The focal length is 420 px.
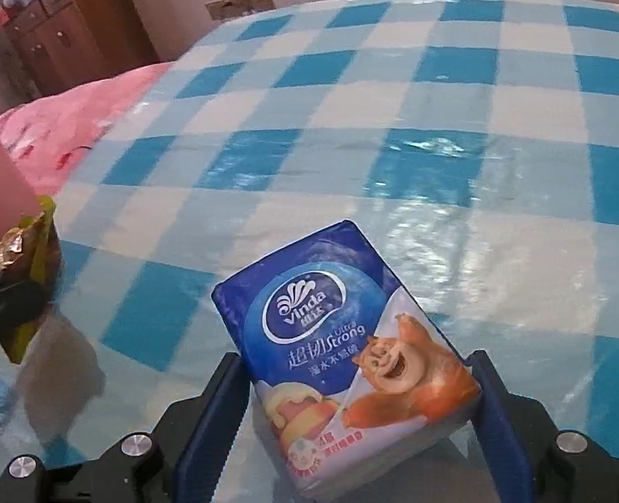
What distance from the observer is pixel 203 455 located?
0.265ft

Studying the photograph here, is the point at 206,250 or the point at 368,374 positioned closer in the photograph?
the point at 368,374

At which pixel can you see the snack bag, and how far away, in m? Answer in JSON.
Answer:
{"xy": [26, 273], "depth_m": 0.164}

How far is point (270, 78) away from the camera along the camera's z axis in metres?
0.326

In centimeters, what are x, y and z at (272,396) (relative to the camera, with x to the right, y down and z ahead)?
(-1.0, 3.7, 10.3)

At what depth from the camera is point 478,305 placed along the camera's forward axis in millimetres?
150

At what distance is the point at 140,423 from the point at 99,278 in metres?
0.107

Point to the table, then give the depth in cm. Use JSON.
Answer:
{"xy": [562, 143], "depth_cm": 18.7}

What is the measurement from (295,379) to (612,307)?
120 mm

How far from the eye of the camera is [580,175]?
6.70 inches

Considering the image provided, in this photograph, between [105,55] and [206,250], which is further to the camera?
[105,55]

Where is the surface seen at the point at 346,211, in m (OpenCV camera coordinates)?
(0.018, -0.019, 0.203)

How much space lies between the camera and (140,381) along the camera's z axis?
0.589 ft

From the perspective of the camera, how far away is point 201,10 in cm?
164.9

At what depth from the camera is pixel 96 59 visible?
173.9cm

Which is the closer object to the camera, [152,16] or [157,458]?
[157,458]

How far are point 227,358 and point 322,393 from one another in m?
0.029

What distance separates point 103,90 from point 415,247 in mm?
897

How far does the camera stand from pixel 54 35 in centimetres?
170.4

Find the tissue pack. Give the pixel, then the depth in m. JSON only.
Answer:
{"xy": [351, 349], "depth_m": 0.106}
